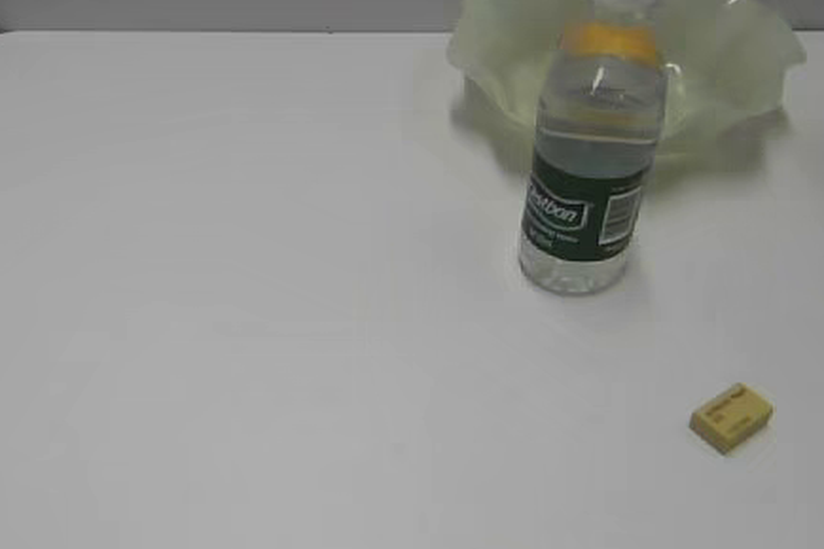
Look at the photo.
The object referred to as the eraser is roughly 0.033 m long.
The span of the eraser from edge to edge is 0.023 m.
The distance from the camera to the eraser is 0.433 m.
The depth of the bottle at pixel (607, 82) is 0.425 m.
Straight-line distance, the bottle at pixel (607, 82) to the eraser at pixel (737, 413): 0.163 m.
